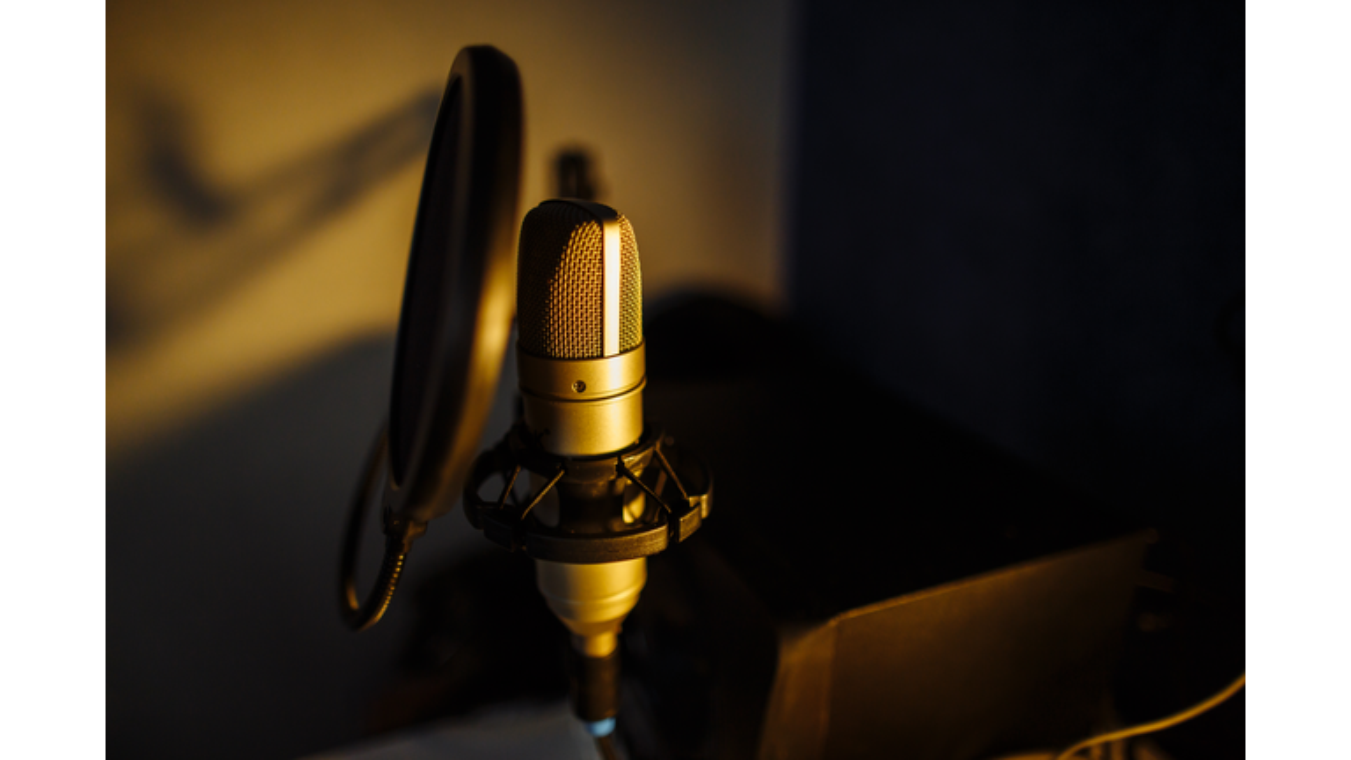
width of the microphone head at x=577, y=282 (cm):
4.8
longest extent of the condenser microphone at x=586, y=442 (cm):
21.3
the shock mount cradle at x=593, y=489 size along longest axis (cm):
10.0
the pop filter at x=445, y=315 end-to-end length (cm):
19.7
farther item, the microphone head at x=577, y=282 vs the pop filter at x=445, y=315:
microphone head
